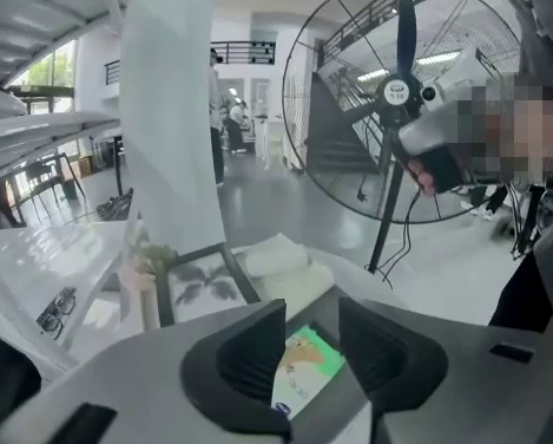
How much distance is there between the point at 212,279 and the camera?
0.24 metres

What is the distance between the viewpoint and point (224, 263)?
265mm

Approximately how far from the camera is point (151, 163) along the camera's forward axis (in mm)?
480

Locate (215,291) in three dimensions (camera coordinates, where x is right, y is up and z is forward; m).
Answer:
(-0.081, -0.089, 0.225)

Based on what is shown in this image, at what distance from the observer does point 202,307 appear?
0.20 metres

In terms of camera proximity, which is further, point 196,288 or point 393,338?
point 196,288

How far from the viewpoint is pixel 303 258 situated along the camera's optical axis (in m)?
0.25

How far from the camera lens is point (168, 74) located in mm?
367

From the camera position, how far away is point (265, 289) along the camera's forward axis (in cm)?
23.8

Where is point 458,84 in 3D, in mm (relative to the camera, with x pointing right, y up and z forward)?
(177, 140, 91)

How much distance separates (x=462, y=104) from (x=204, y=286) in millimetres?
328

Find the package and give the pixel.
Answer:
(309, 371)

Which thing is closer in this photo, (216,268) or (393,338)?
(393,338)

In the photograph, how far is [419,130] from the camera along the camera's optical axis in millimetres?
95

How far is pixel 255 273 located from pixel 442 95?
12.44 inches

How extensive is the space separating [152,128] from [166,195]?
0.20 m

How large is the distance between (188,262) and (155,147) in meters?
0.40
